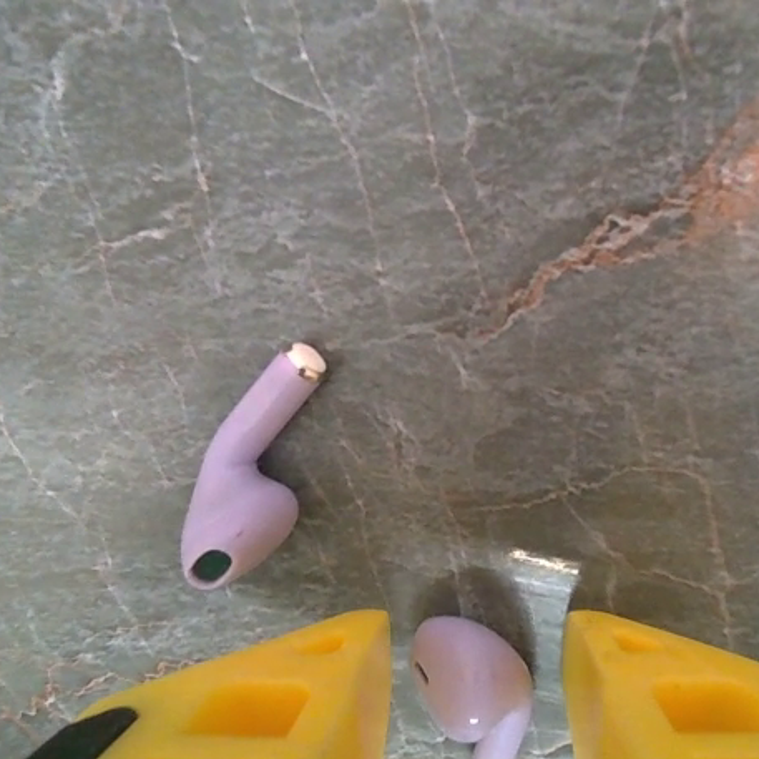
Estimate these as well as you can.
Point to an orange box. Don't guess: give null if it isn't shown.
null

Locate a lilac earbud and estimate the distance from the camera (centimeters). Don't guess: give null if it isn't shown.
[470, 673], 8.6 centimeters

